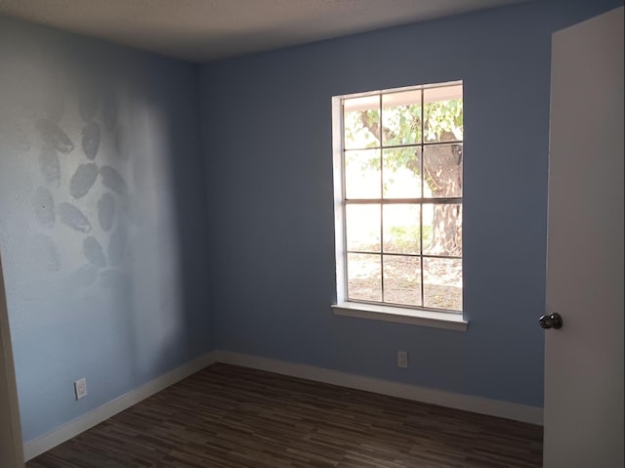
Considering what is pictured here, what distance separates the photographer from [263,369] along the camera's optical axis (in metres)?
3.81

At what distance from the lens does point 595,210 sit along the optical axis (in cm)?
174

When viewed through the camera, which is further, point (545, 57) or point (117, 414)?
point (117, 414)

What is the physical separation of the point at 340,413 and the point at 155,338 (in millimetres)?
1439

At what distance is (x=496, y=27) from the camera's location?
2.71 meters

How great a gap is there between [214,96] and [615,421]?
3.27m

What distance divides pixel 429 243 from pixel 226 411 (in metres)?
1.74

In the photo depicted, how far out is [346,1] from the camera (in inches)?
98.8

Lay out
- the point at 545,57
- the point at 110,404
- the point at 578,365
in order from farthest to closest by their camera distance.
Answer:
the point at 110,404 > the point at 545,57 > the point at 578,365

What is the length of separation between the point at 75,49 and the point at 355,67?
1.74 m

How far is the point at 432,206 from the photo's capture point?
312 centimetres

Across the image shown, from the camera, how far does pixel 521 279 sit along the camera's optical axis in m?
2.80

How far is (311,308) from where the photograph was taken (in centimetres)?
354

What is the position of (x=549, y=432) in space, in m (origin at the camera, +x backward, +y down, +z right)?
(-2.03, 0.84, 1.00)

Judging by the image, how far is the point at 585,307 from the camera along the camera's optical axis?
1807mm

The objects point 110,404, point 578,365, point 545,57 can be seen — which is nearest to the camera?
point 578,365

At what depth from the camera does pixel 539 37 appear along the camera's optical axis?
8.55ft

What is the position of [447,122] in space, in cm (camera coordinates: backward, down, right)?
(-303, -70, 86)

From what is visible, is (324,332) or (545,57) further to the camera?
(324,332)

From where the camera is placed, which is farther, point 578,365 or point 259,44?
point 259,44

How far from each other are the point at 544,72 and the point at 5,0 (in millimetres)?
2778

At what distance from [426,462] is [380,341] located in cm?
91

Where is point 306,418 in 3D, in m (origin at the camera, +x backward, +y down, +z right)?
(-3.02, 1.17, -0.04)
